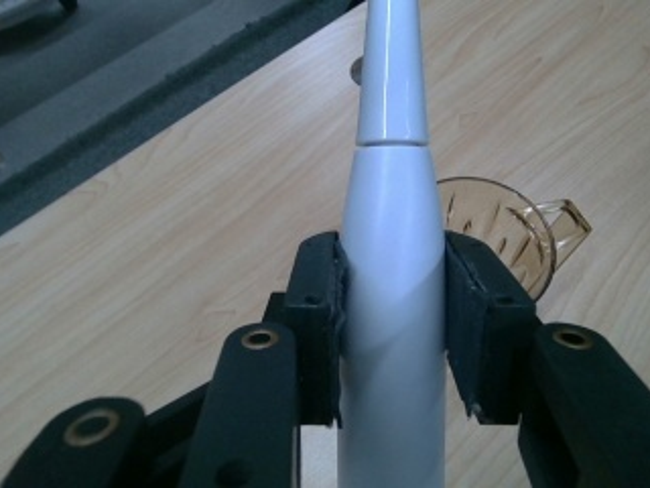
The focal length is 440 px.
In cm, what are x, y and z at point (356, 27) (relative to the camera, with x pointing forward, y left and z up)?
(43.7, -3.2, 21.6)

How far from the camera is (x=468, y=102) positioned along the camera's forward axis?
0.374 m

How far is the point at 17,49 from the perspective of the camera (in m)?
1.469

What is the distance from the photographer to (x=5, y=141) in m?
1.283

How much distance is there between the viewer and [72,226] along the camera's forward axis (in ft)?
1.202

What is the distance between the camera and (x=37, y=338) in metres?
0.323

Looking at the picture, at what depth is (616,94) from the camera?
35.8 centimetres

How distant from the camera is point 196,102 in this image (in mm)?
1268

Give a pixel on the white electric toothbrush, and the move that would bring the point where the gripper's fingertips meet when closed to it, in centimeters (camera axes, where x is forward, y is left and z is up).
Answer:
[393, 306], offset (-2.3, 0.1, -0.5)

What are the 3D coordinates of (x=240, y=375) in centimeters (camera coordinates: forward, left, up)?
(6.4, 1.2, -1.9)

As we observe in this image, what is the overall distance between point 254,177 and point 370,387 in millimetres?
294

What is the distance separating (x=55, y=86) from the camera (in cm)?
136.7

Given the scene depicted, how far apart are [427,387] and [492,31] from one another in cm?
41.9

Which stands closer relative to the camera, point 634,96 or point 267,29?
point 634,96

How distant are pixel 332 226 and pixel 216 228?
0.091m

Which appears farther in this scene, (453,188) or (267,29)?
(267,29)

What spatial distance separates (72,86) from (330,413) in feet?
5.159

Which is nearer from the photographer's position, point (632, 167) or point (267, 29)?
point (632, 167)
